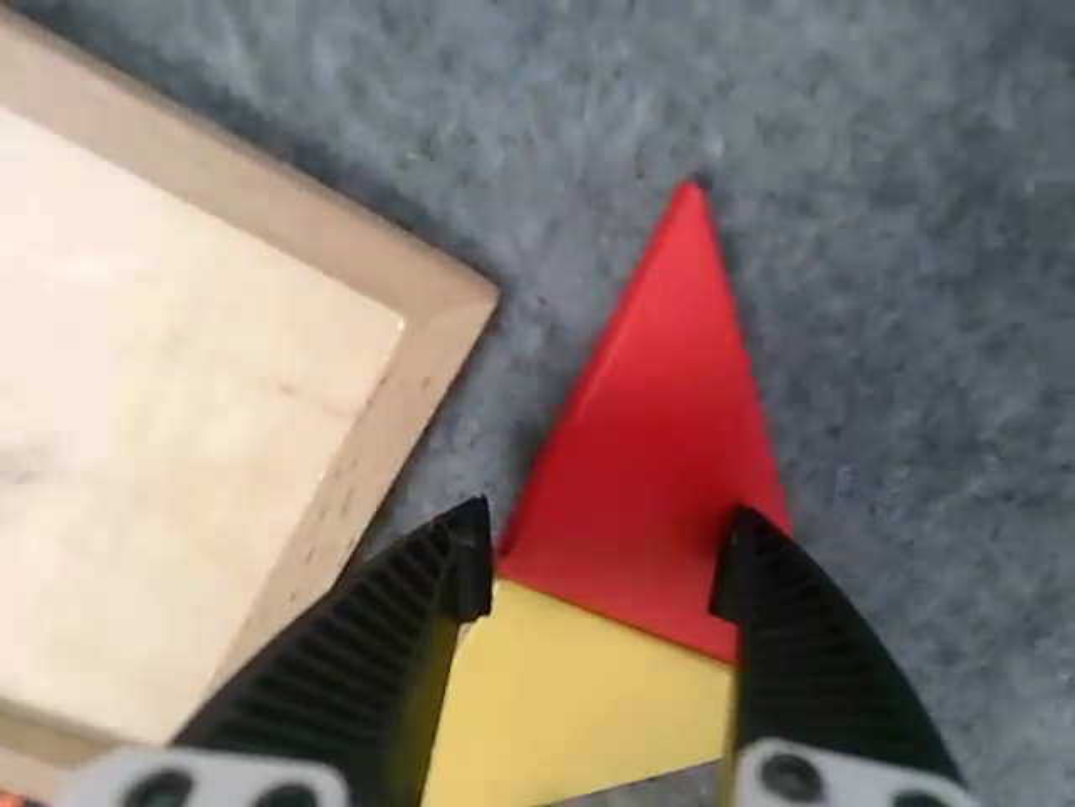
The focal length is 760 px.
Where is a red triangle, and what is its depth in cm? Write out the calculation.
Position in the image: (655, 453)
Edge pixels: (584, 373), (772, 456)
Size in pixels = sqrt((772 - 584)^2 + (456 - 373)^2) = 206 px
Actual size: about 3.3 cm
Distance = focal length * actual size / size in pixels = 760 * 3.3 / 206 = 12.2 cm
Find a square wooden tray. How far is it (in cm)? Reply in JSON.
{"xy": [232, 348], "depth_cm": 11.1}
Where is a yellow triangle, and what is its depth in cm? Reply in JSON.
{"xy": [568, 705], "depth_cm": 13.8}
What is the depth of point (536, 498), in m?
0.121
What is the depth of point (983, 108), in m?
0.106
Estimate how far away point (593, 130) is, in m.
0.105
